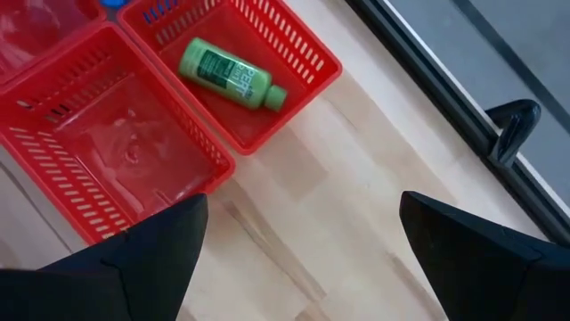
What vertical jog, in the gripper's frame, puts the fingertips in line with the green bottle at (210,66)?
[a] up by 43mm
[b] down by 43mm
a
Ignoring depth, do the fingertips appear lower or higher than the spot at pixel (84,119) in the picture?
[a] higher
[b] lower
b
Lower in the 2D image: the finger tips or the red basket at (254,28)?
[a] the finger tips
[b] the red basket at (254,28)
a
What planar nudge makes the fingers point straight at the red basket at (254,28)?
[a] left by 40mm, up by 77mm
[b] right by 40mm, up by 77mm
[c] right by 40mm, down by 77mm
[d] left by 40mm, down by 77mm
a
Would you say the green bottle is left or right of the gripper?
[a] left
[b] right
a
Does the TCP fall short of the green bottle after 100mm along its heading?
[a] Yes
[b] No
a
